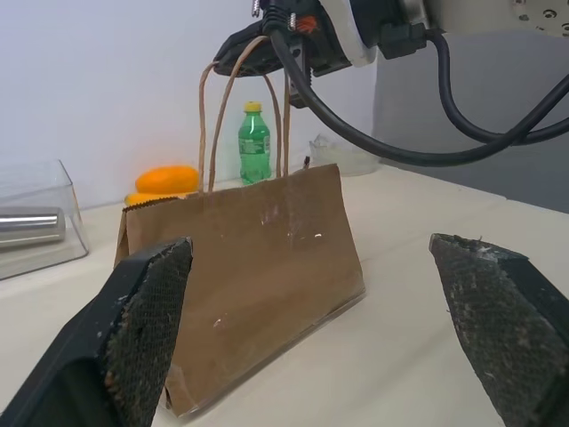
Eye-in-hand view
In terms of distance to the camera, between the surface at 307,238 and the surface at 95,199 the larger belongs to the surface at 95,199.
Along the camera's viewing axis, the green bottle at pixel 255,145 is 668 millimeters out.
The surface at 396,365 lies at roughly 269 millimeters from the camera.
The estimated distance from the green bottle at pixel 255,145 to the surface at 315,334 is 441 millimeters.
